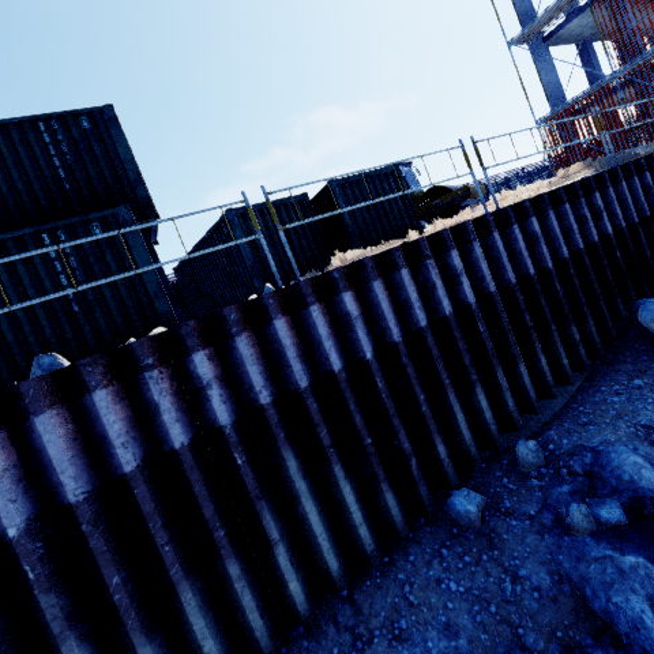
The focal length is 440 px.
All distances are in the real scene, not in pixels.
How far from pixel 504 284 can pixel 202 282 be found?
10132mm

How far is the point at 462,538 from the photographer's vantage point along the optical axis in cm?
554

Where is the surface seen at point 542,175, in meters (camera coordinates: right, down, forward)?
(14.03, -9.88, 26.58)

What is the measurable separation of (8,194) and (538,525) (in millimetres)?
10703

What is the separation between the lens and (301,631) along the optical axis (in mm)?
5213

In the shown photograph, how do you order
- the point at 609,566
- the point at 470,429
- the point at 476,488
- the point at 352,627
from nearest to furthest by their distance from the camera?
the point at 609,566 < the point at 352,627 < the point at 476,488 < the point at 470,429

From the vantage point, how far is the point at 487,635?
183 inches

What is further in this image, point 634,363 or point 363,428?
point 634,363

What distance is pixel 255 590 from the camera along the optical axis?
514cm

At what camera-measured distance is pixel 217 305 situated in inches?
552

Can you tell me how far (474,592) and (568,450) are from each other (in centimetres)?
227

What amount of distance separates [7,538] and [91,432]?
1.06 meters

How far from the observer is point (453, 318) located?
6442mm

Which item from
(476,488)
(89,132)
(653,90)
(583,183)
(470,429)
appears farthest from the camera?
(653,90)

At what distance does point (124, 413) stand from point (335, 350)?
246 cm

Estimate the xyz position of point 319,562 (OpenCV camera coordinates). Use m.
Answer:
(-0.06, 2.82, 5.44)

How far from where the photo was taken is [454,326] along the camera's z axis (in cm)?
644

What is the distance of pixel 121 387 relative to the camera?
4876 millimetres

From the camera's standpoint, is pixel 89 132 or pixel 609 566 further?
pixel 89 132

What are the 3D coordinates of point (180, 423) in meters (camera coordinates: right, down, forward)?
(-1.56, 1.02, 4.96)

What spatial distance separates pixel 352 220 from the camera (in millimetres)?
12029

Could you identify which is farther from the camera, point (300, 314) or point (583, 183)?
point (583, 183)

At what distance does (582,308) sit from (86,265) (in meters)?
8.96
